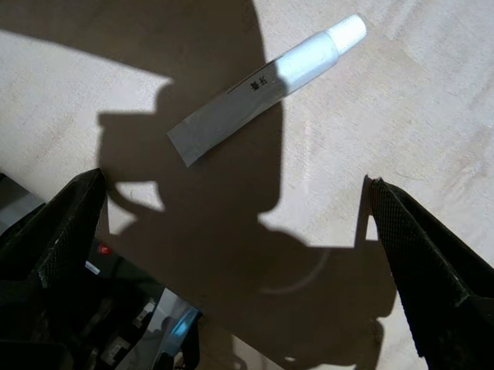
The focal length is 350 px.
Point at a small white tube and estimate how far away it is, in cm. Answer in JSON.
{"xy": [266, 86], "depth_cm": 11.6}
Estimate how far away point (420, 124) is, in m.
0.13
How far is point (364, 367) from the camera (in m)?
0.14
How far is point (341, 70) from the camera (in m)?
0.13
